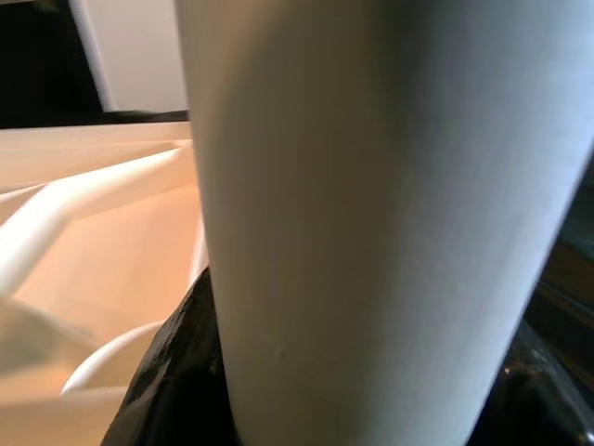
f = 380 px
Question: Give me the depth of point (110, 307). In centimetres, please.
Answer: 20.2 centimetres

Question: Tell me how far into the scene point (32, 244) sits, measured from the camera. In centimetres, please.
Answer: 25.7 centimetres

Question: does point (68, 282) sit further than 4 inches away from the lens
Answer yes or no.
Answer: yes

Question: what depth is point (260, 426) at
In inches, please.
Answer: 2.4 inches

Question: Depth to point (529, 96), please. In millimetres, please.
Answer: 46 millimetres

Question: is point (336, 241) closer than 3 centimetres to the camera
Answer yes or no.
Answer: no

